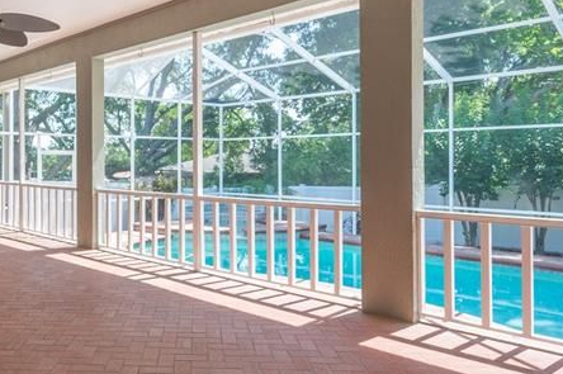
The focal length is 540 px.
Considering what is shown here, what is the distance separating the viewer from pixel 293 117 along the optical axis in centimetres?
994

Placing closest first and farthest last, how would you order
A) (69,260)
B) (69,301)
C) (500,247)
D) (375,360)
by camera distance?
1. (375,360)
2. (69,301)
3. (69,260)
4. (500,247)

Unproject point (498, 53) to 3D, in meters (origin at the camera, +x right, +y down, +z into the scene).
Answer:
(2.73, -1.79, 7.84)

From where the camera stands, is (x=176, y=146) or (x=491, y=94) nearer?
(x=491, y=94)

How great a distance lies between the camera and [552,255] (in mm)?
9247

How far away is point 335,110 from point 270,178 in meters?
1.99

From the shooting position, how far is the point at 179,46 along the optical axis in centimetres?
599

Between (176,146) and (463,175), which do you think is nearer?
(463,175)

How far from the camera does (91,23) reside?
6.08 m

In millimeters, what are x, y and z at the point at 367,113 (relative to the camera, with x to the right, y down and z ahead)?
(582, -553, 4189)

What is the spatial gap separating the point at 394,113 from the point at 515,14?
3.80 metres

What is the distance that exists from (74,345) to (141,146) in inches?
319

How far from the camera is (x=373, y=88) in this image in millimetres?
4140

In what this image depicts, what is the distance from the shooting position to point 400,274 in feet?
13.8

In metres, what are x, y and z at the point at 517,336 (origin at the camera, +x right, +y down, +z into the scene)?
(1.42, 0.92, 3.99)

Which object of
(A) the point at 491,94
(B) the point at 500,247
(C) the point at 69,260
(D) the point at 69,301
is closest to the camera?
(D) the point at 69,301

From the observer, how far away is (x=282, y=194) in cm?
1056

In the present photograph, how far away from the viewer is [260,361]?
3.25 m

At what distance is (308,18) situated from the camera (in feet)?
16.3

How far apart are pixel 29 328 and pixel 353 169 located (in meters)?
7.18

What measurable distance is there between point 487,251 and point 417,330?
0.70 m

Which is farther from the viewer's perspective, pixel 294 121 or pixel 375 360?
pixel 294 121

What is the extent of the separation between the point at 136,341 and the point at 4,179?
7631mm
